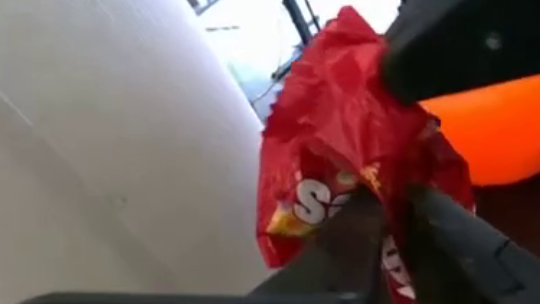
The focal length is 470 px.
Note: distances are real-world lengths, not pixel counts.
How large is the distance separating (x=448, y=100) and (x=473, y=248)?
1.096 ft

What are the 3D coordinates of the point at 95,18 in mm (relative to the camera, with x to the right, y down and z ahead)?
(-58, -45, 164)

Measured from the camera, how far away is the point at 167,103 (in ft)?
0.616

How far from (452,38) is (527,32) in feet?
0.049

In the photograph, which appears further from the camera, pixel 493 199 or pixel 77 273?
pixel 493 199

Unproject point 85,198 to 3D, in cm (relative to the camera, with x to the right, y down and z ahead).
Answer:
(-6.1, 1.5, 16.8)

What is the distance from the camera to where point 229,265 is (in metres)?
0.210

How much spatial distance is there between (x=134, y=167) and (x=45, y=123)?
0.108ft

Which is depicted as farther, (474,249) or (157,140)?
(157,140)

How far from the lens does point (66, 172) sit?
0.163 meters

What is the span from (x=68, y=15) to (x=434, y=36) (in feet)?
0.390

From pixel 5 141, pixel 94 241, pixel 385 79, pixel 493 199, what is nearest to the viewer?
pixel 385 79

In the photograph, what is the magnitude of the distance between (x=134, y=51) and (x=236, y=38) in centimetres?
385.6

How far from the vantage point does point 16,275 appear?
0.188 m

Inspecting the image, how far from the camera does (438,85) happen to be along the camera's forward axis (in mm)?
94

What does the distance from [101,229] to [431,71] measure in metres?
0.130

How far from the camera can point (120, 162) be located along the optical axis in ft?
0.568

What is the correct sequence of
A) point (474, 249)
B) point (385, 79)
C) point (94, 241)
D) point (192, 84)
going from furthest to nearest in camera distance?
point (192, 84)
point (94, 241)
point (385, 79)
point (474, 249)

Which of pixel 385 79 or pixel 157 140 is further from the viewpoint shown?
pixel 157 140

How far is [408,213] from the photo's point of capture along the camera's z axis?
94 millimetres

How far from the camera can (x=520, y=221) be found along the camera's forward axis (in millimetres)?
400

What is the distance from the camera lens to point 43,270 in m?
0.185

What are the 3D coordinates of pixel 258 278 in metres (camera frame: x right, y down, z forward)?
(-0.004, 0.058, 0.222)
